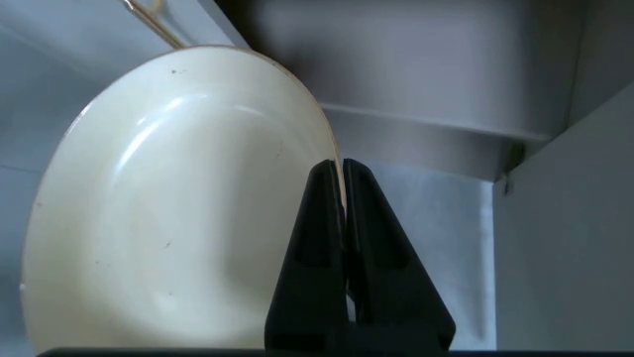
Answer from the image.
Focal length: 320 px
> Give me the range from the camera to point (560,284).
approximately 36.3cm
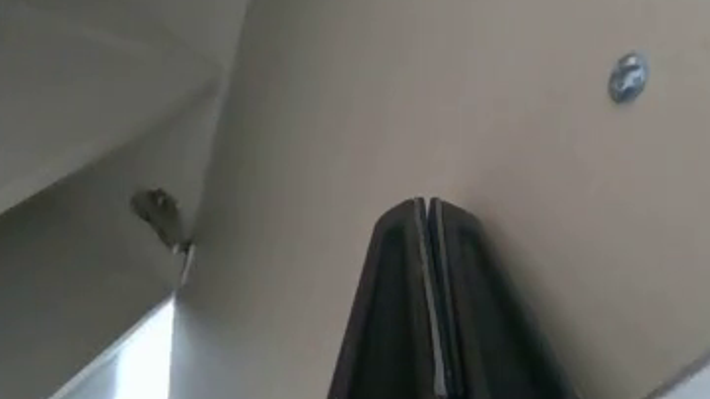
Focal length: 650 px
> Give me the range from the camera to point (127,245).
approximately 67.1cm
